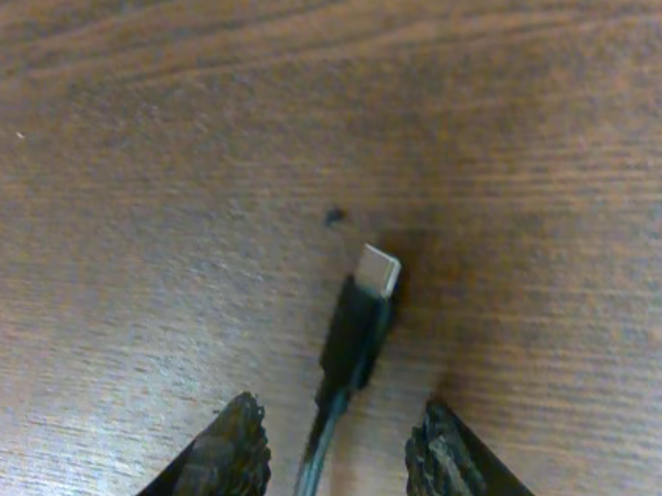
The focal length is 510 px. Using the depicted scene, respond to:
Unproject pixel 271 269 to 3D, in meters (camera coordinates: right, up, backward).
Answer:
(-0.012, -0.005, -0.107)

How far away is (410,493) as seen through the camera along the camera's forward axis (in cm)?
10.5

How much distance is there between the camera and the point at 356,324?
0.314 feet

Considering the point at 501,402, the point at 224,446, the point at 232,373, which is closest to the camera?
the point at 224,446

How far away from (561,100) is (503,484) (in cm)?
5.6

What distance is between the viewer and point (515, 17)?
0.251 ft

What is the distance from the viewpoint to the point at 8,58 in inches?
4.82

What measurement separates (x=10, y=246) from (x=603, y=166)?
14.4cm

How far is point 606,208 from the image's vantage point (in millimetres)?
78

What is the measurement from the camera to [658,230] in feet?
0.249

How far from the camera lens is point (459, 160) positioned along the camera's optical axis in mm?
86

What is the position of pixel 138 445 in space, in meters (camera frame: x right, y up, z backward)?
(-0.052, -0.053, -0.138)

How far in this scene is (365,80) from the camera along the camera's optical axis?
89 mm

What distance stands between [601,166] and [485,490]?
1.98 inches

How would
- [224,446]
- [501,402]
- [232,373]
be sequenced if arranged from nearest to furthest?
[224,446], [501,402], [232,373]

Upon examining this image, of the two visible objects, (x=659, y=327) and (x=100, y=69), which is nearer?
(x=659, y=327)

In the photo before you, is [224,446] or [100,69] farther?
[100,69]

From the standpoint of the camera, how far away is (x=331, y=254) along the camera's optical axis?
0.100 meters

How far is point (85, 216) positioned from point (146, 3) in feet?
0.173

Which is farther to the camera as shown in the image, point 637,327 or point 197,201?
point 197,201

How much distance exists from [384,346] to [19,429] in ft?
0.419

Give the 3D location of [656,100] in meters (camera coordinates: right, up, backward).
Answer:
(0.047, 0.021, -0.072)
